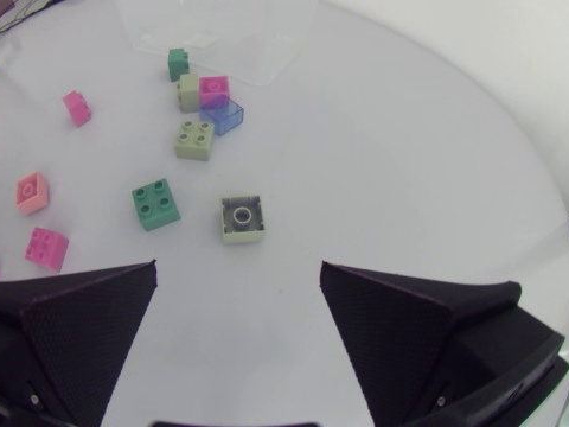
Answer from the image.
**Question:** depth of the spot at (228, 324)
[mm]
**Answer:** 182 mm

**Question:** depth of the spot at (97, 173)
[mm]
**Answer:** 212 mm

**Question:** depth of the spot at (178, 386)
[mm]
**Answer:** 154 mm

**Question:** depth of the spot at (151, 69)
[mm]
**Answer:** 288 mm

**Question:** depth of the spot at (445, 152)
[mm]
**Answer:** 309 mm

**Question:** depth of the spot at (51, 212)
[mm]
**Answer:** 185 mm

